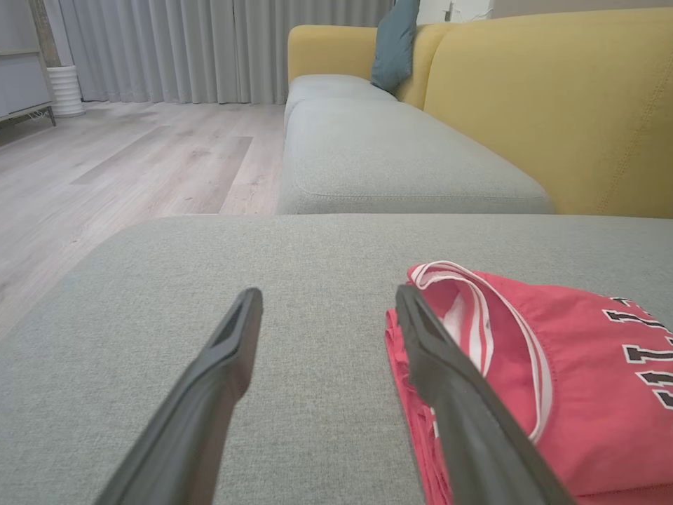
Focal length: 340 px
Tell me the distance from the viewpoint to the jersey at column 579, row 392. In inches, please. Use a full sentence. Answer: The z-distance from the camera to the jersey at column 579, row 392 is 8.1in.
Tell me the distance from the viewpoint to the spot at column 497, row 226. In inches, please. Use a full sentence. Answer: The z-distance from the camera to the spot at column 497, row 226 is 18.0in.
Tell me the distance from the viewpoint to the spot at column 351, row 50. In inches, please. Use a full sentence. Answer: The z-distance from the camera to the spot at column 351, row 50 is 98.3in.
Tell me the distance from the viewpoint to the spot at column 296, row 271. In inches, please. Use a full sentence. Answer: The z-distance from the camera to the spot at column 296, row 271 is 13.6in.
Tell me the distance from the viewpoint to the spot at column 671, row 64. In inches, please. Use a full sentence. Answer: The z-distance from the camera to the spot at column 671, row 64 is 21.5in.
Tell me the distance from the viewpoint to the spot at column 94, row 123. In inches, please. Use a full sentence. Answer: The z-distance from the camera to the spot at column 94, row 123 is 99.2in.
